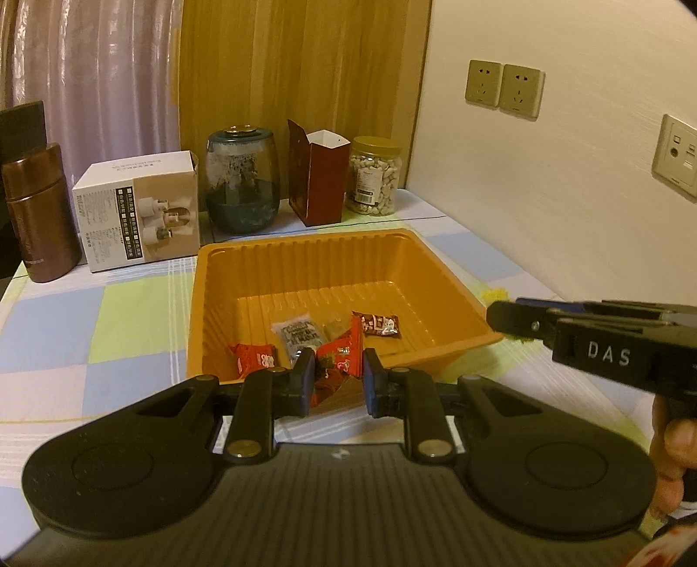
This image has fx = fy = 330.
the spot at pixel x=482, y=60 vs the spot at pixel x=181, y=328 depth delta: 13.6 cm
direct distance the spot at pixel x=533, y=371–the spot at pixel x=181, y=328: 39.9 cm
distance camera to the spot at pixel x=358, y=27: 49.5 cm
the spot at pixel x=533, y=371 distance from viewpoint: 31.1 cm
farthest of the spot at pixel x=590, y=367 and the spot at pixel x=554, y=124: The spot at pixel x=554, y=124
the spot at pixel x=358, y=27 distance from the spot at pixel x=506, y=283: 54.0 cm
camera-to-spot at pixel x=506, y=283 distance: 45.6 cm
